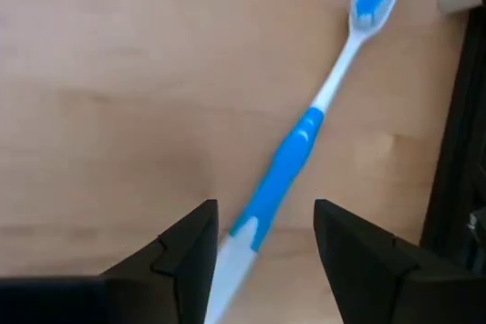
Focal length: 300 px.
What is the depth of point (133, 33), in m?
0.10
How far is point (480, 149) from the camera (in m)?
0.14
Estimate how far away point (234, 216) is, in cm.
12.2
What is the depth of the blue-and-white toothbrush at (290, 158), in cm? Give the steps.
Actual span ≈ 1.3 cm
Endpoints: (275, 151), (304, 166)
Span in pixels = √((304 - 275)² + (166 - 151)²) = 33 px
Depth = focal length × actual span / span in pixels = 300 × 1.3 / 33 = 11.8 cm
